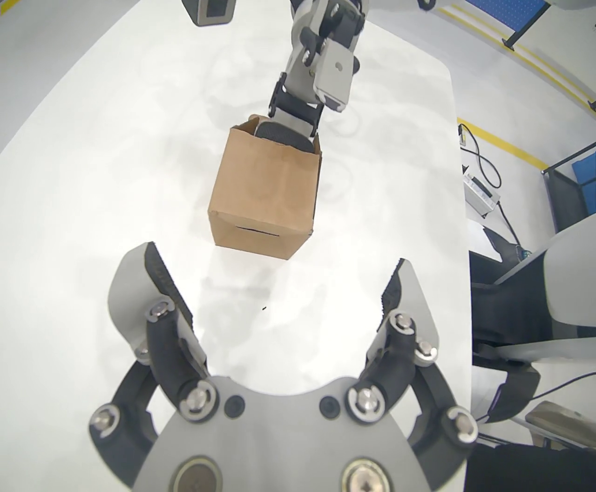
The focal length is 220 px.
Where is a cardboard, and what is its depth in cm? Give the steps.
Position in the image: (261, 205)
Edge pixels: (217, 176), (315, 196)
Size in pixels = √((315 - 217)² + (196 - 176)²) = 100 px
Real size ≈ 7.9 cm
Distance = focal length × real size / size in pixels = 220 × 7.9 / 100 = 17.4 cm
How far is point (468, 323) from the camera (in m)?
0.28
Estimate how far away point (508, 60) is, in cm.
193.6
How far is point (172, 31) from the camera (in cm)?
30.6
